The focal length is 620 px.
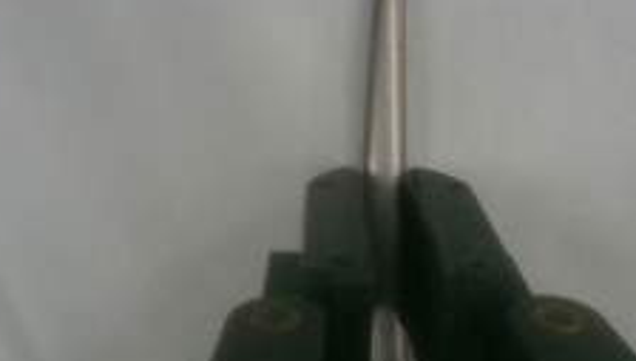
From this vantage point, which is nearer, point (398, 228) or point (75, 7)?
point (398, 228)

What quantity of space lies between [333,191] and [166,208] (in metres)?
0.040

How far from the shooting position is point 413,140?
0.350ft

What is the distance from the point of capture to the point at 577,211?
10.9cm

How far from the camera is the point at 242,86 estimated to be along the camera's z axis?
0.114 meters

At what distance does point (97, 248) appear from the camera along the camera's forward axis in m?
0.116

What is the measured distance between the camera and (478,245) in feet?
0.238

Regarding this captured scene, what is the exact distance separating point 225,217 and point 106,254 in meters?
0.024

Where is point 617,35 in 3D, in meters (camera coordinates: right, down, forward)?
(0.054, -0.026, 0.109)

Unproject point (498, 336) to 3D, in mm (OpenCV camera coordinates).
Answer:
(20, 17, 68)

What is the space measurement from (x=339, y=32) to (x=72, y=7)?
0.051 meters

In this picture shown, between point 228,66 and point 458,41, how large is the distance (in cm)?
4.2

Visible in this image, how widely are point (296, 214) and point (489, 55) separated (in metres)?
0.045

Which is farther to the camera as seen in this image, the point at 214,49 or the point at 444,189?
the point at 214,49

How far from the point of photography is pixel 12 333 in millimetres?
118

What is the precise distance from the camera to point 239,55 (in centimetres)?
11.4

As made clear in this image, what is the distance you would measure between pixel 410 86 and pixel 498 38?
18mm

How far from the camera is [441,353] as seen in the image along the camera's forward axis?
0.228ft

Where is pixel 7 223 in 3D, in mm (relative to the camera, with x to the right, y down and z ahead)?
(-59, 8, 118)

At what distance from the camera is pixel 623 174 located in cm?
10.8

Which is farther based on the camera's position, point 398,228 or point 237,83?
point 237,83
